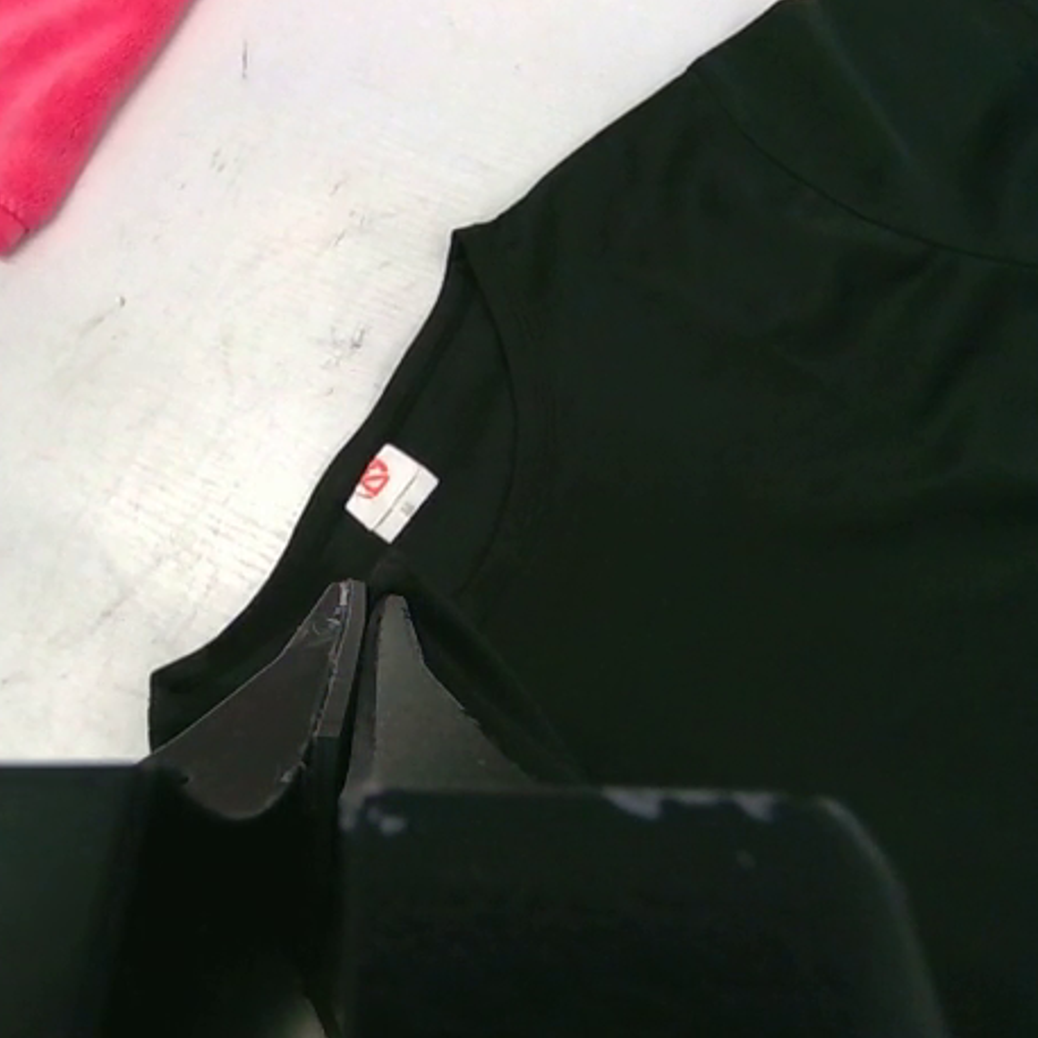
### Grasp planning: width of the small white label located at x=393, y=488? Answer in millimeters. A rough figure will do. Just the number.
24

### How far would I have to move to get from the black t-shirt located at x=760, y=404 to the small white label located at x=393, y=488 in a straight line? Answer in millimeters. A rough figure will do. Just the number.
142

